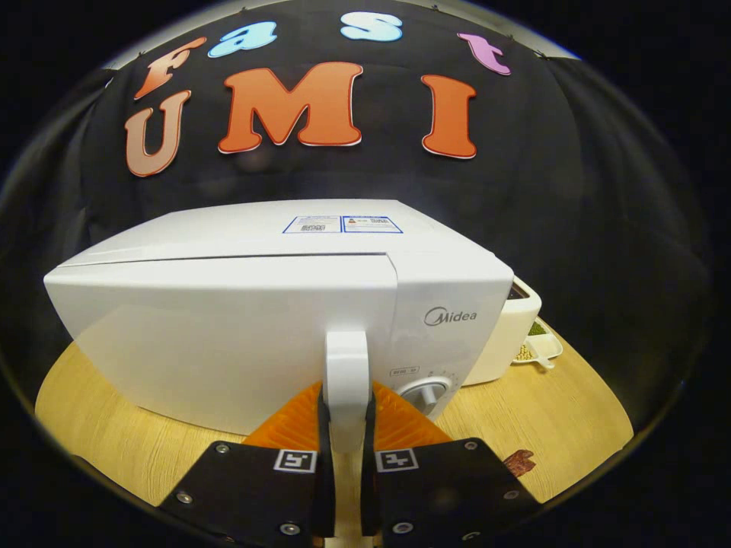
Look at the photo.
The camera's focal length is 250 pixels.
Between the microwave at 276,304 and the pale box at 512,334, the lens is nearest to the microwave.
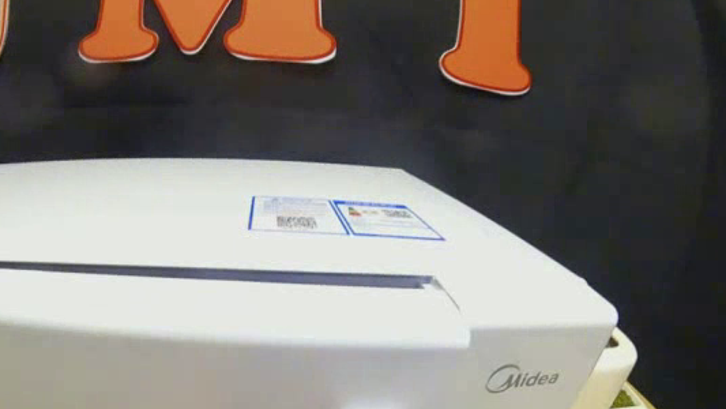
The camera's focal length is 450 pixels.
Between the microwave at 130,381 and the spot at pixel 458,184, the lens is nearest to the microwave at 130,381.
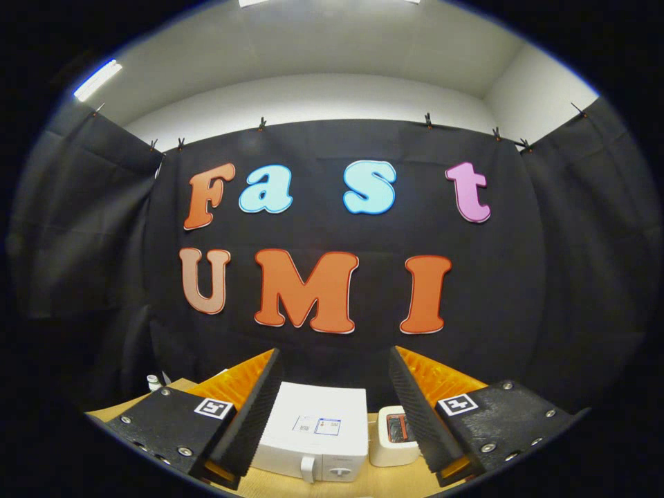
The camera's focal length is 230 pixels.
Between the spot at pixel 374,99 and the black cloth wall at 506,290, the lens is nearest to the black cloth wall at 506,290.
